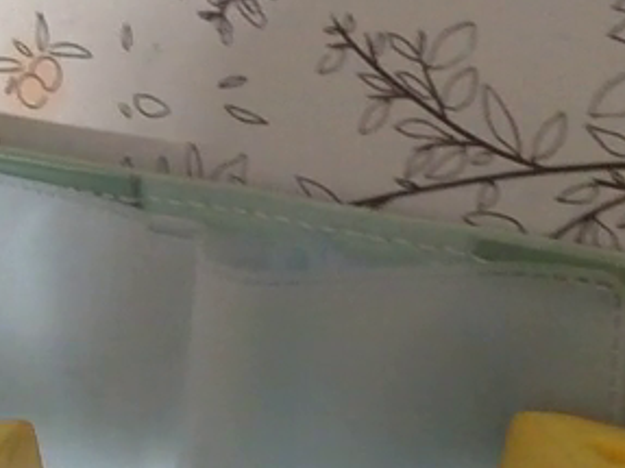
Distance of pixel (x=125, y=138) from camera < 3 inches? no
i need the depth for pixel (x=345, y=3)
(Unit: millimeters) 97 millimeters
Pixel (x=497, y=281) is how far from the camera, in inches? 3.9 inches
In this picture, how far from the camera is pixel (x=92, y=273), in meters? 0.119 meters
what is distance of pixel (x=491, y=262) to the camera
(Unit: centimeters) 9.7 centimeters
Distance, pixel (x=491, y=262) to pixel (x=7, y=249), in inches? 2.8 inches
